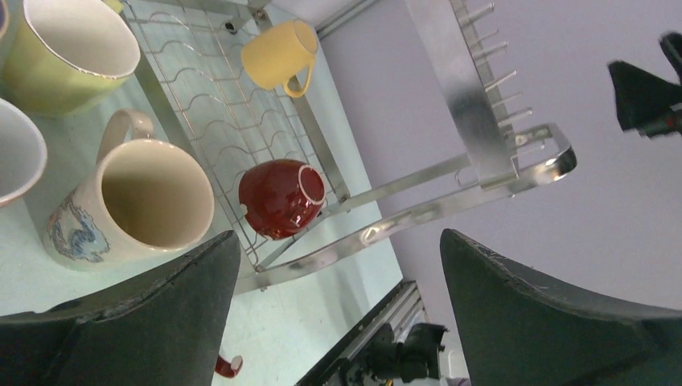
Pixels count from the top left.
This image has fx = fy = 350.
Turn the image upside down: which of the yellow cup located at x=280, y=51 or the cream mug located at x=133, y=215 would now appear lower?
the yellow cup
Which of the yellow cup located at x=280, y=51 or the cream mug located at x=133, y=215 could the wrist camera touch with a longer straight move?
the yellow cup
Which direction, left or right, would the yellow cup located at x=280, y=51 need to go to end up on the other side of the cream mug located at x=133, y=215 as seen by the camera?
left
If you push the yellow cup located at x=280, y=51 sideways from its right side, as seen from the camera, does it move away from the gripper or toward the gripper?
away from the gripper
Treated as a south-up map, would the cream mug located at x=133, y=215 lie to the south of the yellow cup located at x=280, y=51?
no
